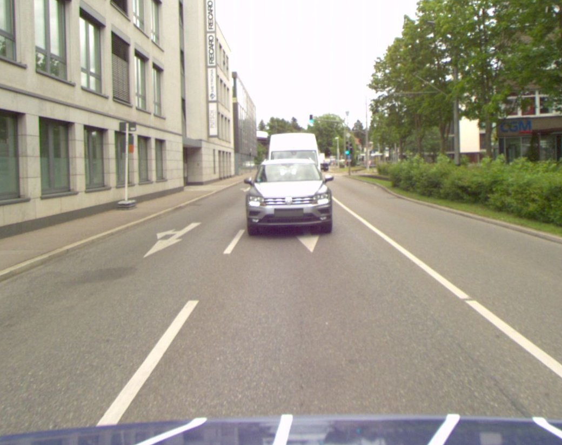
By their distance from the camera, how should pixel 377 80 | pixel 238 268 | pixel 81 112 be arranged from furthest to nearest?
pixel 377 80 > pixel 81 112 > pixel 238 268

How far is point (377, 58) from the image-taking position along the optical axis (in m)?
46.8

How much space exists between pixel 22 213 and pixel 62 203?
2036mm

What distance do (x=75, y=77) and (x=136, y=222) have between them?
4.53 metres

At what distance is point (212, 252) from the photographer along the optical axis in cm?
965

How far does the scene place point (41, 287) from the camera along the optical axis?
7.44m

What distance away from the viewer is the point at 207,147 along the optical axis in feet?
120

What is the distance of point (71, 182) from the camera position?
1417 cm

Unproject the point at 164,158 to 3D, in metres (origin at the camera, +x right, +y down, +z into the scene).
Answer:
(-5.92, -3.32, 24.76)

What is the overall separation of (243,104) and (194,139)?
120 ft

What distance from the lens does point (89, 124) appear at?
589 inches

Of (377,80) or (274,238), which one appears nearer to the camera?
(274,238)

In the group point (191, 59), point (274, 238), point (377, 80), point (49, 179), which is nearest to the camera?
point (274, 238)

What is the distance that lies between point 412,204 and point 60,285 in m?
14.3

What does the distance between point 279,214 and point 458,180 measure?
825cm

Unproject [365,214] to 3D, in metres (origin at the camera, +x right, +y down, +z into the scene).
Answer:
(2.63, -0.30, 15.41)

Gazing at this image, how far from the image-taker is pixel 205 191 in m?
28.4

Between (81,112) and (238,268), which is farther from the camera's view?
(81,112)

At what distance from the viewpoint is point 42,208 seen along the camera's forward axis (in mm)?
12263

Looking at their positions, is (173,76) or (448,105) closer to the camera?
(173,76)

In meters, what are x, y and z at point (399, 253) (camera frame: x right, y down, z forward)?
(2.08, 0.52, 8.74)

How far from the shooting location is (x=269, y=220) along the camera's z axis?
32.3 ft

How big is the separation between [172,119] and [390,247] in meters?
18.8
